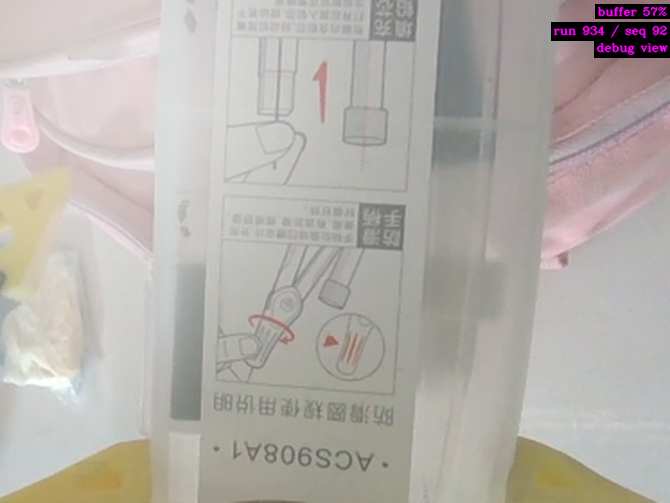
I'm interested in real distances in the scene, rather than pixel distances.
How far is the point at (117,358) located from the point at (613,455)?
0.259 meters
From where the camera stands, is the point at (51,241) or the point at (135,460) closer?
the point at (135,460)
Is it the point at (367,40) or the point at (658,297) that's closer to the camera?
the point at (367,40)
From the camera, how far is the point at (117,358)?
0.391 meters
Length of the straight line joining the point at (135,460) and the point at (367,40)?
0.056 meters
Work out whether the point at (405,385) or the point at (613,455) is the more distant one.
the point at (613,455)
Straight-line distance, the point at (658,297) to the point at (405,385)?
0.196 meters
